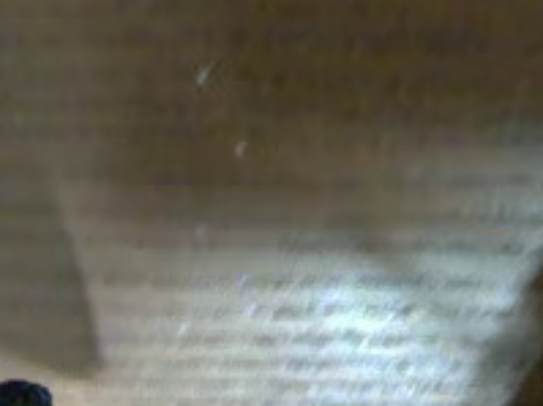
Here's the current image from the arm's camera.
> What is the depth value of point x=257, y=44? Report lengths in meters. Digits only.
0.095
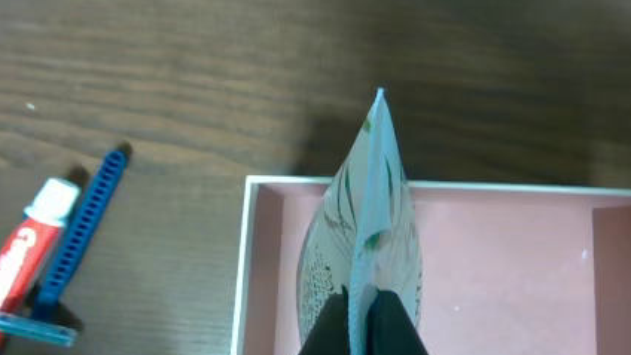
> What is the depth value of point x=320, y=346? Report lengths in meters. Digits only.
0.072
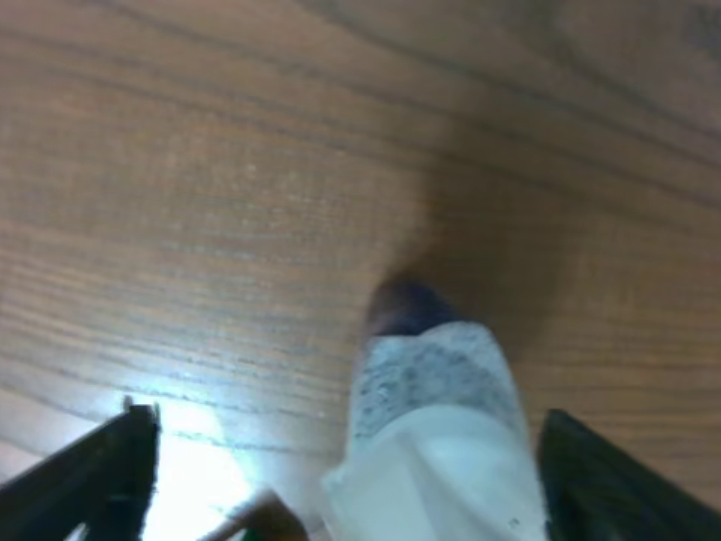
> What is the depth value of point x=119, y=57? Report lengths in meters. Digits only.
0.218
